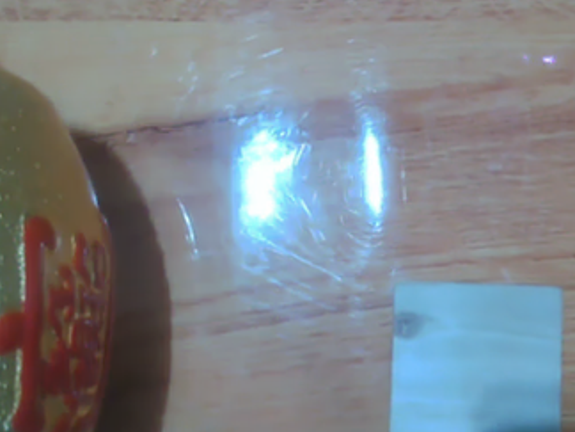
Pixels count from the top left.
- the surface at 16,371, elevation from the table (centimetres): 9.0
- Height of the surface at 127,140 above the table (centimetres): 0.0
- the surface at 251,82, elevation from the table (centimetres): 0.0
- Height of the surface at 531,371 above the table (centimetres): 4.7
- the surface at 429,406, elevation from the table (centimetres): 4.8
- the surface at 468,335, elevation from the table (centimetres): 4.7
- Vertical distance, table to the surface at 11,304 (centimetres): 9.2
